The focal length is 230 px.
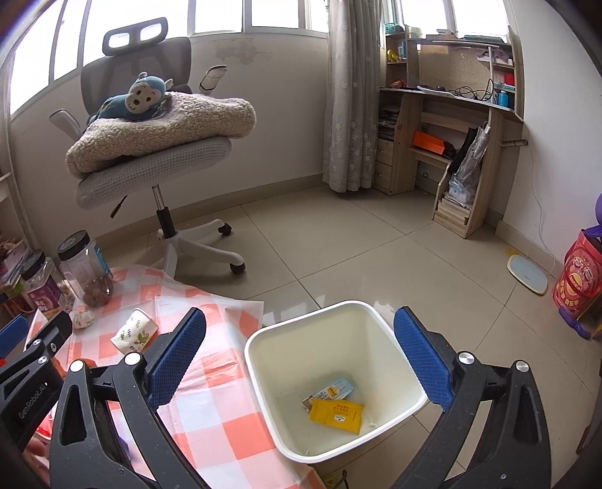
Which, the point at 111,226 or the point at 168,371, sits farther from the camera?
the point at 111,226

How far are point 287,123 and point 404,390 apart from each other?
1.405 m

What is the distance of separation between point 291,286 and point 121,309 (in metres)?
0.559

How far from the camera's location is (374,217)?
1197 millimetres

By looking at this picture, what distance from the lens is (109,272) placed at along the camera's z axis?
419mm

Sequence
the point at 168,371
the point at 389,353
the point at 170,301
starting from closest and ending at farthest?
1. the point at 168,371
2. the point at 389,353
3. the point at 170,301

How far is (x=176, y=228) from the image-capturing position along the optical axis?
119.4cm

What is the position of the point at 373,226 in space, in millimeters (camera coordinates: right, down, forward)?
(364, -99, 1125)

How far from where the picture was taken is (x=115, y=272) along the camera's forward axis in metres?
0.466

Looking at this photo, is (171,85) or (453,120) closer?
(171,85)

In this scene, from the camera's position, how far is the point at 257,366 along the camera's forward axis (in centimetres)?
33.7

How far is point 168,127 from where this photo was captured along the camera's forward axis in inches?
17.11

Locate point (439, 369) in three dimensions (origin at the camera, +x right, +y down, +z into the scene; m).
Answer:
(0.050, 0.044, 0.064)

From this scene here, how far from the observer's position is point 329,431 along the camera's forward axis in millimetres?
388

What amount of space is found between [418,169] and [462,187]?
0.660 m

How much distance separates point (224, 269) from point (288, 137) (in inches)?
35.80

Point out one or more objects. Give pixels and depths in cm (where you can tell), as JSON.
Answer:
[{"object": "small carton", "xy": [335, 389], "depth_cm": 46.3}, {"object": "yellow packet", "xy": [336, 412], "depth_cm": 41.7}, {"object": "white bin", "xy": [263, 339], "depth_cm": 34.9}, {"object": "red tin", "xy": [576, 278]}]

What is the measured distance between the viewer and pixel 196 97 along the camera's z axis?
1.588 ft
